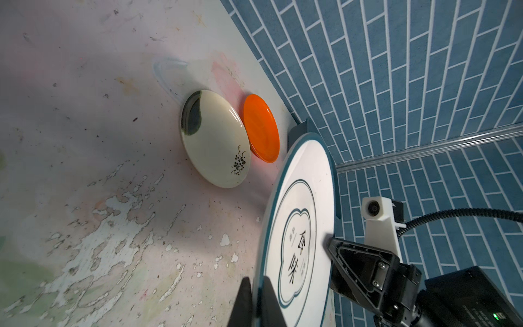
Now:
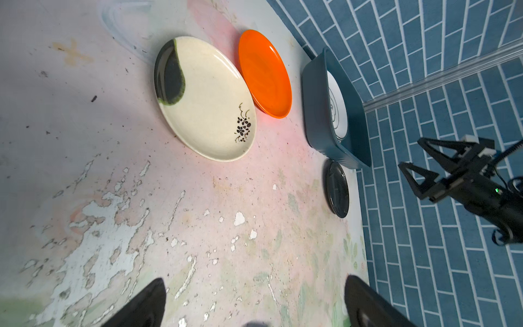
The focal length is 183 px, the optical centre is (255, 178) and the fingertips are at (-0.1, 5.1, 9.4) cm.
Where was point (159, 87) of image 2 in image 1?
[184, 121]
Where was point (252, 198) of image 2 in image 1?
[238, 225]
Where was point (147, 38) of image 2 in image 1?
[180, 86]
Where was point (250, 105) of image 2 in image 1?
[247, 148]
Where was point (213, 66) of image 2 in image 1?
[224, 114]
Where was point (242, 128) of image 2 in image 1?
[238, 164]
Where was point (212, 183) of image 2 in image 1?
[208, 204]
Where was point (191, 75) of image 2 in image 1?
[206, 117]
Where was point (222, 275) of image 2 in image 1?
[203, 290]
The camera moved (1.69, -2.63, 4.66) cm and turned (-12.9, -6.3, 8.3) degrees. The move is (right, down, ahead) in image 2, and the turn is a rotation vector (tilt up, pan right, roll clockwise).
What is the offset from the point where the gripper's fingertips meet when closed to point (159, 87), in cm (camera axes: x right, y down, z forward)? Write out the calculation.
Match in image 1: (184, 121)
Lens distortion: small
With the camera's turn undone = (184, 121) rotated by (12.9, 6.3, -8.3) degrees = (190, 86)
Parallax in x = 190 - 159 = 31 px
Pixels from centre = 190 - 255 = -65 px
Depth = (focal length · move right - pixels from centre · move ahead) / parallax = (183 · 1.69 - (-65) · 4.66) / 31 = (309.27 - (-302.9)) / 31 = 612.17 / 31 = 19.7 cm
Right of the camera ≈ -10.3 cm
Down from the camera ≈ -9.2 cm
Offset = (right, down, depth) - fingertips = (-10.3, -9.2, 19.7) - (-0.1, 5.1, 9.4) = (-10.2, -14.3, 10.3) cm
Between the fingers? no
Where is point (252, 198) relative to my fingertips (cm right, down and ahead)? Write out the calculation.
Match in image 1: (238, 225)
Lens distortion: small, but non-square pixels can throw off triangulation
Depth by eye ≈ 29.0 cm
Right of the camera ≈ -0.5 cm
Down from the camera ≈ 3.0 cm
Offset = (right, down, depth) - fingertips = (-0.5, 3.0, 29.0) - (-0.1, 5.1, 9.4) = (-0.4, -2.1, 19.6) cm
Between the fingers? no
